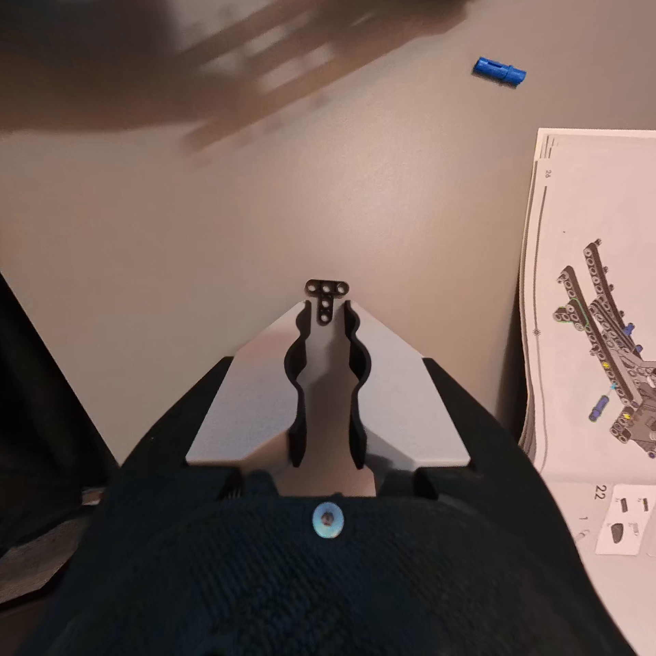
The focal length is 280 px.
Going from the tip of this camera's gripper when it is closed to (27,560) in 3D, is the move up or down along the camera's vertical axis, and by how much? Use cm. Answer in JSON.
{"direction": "down", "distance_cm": 24.1}

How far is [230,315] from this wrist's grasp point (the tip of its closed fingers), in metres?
0.06

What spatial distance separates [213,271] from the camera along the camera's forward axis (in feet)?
0.50

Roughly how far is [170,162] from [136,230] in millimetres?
41

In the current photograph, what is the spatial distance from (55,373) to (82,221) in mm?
96

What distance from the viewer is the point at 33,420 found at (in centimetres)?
17.3

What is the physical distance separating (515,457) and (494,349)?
0.11 metres

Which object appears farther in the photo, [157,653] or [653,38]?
[653,38]

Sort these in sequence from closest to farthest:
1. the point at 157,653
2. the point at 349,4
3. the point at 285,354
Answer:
1. the point at 157,653
2. the point at 285,354
3. the point at 349,4

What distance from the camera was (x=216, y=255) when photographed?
0.15m

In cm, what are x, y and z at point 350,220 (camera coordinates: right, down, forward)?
(1.2, -5.8, 14.9)

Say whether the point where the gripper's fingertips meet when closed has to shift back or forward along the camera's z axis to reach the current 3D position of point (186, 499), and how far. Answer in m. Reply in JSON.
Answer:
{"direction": "back", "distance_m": 0.097}

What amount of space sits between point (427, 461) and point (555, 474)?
134 millimetres

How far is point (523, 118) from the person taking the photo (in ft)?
0.46

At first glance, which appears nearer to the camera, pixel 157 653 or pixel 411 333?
pixel 157 653

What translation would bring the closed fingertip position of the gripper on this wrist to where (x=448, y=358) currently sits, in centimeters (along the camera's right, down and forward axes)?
(7.0, 3.2, 0.9)

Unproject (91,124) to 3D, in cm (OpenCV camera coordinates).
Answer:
(-12.1, -10.4, 14.1)

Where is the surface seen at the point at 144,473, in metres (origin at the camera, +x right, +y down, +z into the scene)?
(-0.040, 0.032, 0.060)

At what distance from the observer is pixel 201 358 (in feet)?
0.53

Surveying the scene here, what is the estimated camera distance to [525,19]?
0.13 meters

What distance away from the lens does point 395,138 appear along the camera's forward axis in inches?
5.59

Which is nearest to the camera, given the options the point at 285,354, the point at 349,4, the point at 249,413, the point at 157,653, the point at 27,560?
the point at 157,653

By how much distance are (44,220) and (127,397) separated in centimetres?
10.6

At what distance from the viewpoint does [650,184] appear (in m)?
0.14

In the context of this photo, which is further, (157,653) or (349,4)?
(349,4)

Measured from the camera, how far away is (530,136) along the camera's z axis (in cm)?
14.1

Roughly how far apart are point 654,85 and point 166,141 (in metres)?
0.25
